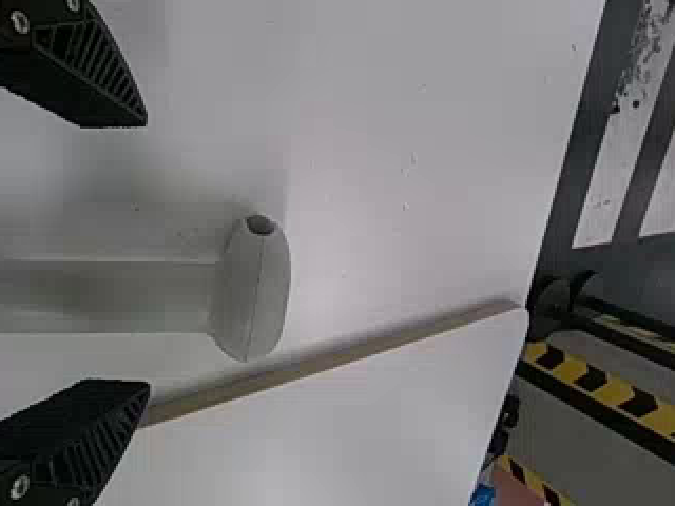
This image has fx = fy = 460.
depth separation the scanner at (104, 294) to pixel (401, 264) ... 6.5 inches
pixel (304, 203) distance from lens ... 11.7 inches
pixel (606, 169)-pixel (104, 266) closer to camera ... Pixel (104, 266)
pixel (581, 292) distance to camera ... 93.8 inches
